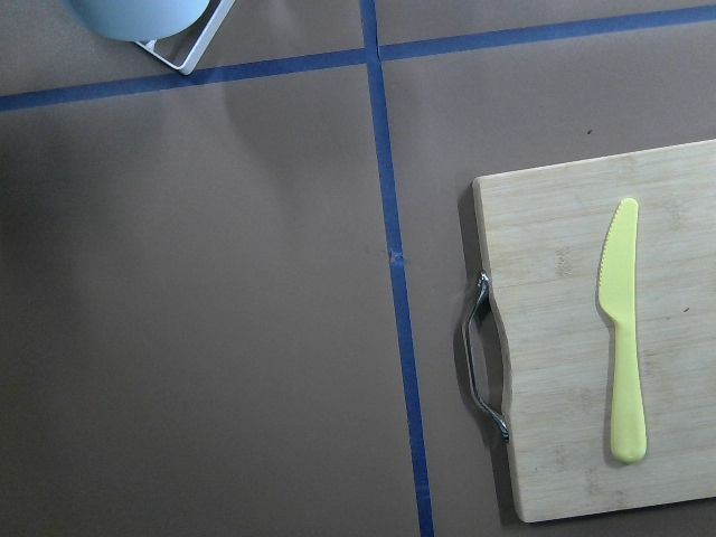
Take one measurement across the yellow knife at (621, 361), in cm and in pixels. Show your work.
True size ≈ 16.6 cm
Opposite edges: (617, 208), (625, 462)
Size in pixels = sqrt((625 - 617)^2 + (462 - 208)^2) = 254 px
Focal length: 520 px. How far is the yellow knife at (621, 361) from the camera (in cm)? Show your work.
Distance from the camera = focal length * true size / size in pixels = 520 * 16.6 / 254 = 34.0 cm
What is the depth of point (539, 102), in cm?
33.9
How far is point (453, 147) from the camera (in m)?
0.342
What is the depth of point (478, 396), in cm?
35.2
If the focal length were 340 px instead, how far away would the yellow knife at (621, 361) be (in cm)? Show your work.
Distance from the camera = focal length * true size / size in pixels = 340 * 16.6 / 254 = 22.2 cm
